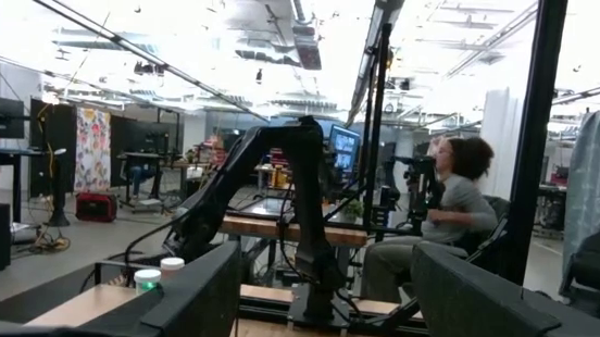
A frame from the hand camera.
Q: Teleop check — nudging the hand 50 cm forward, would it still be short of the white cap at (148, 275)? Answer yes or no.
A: no
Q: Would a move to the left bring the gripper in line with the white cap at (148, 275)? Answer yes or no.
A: yes
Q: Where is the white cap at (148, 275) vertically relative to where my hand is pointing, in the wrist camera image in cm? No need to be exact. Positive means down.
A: 15
